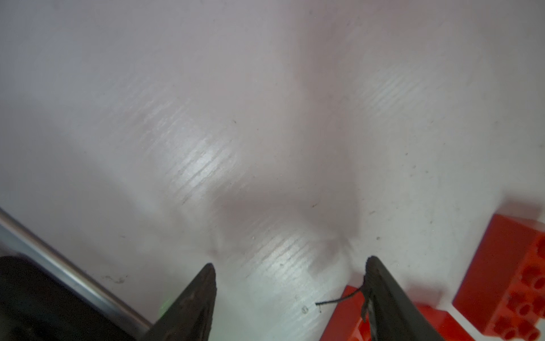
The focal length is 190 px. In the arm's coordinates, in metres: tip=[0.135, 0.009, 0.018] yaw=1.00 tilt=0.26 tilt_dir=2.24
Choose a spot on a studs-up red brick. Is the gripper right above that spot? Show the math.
Studs-up red brick: at (500, 296)
Spot straight below the gripper: (270, 256)
Offset right in the image ~ 0.126 m
Offset up in the image ~ -0.019 m
Image right, in the arm's axes = (cos(yaw), sin(yaw)) = (cos(1.00), sin(1.00)) = (0.540, 0.841)
Image up, in the arm's axes = (-sin(yaw), cos(yaw)) = (-0.841, 0.540)
Move = offset right * image right + offset up * image up = 0.126 * (0.540, 0.841) + (-0.019) * (-0.841, 0.540) = (0.084, 0.096) m
New position = tip + move = (0.135, 0.009) + (0.084, 0.096) = (0.219, 0.105) m
Length of the move = sqrt(0.084**2 + 0.096**2) = 0.128 m
Lined up (within 0.02 m)? 0.128 >= 0.02, so no
